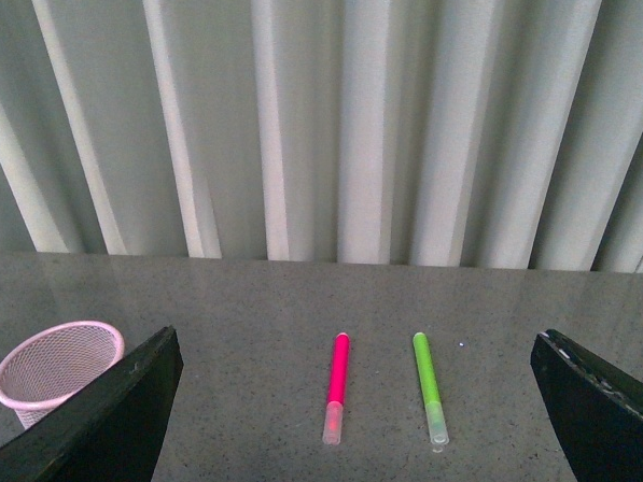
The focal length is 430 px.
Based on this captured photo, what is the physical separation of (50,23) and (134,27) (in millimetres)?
96

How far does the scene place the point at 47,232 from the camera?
66.0cm

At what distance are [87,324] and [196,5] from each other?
1.238ft

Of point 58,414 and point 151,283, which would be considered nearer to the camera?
point 58,414

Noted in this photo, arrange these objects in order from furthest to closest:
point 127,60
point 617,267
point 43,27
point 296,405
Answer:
point 617,267 > point 127,60 > point 43,27 > point 296,405

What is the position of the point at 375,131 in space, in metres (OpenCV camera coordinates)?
(0.067, -0.137, 0.542)

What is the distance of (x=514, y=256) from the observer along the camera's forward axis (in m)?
0.630

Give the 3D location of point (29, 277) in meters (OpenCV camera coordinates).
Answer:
(-0.427, 0.053, 0.613)

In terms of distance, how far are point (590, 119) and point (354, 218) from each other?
1.059 ft

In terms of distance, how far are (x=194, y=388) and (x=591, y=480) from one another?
0.410 metres

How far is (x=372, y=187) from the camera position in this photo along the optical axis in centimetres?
58.5

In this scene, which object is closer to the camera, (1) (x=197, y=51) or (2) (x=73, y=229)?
(1) (x=197, y=51)

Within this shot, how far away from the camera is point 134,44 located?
0.548 metres

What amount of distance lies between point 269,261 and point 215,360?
209mm

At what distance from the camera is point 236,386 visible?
0.436 m

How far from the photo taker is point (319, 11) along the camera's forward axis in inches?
20.31

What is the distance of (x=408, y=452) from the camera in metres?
0.370

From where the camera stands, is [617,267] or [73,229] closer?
[617,267]

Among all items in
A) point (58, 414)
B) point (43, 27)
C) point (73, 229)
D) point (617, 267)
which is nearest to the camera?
point (58, 414)

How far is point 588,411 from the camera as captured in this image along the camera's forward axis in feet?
0.266

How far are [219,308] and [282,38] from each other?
0.338m

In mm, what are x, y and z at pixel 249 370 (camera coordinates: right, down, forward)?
(-77, 139, 455)

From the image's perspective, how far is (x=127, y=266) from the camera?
2.076ft
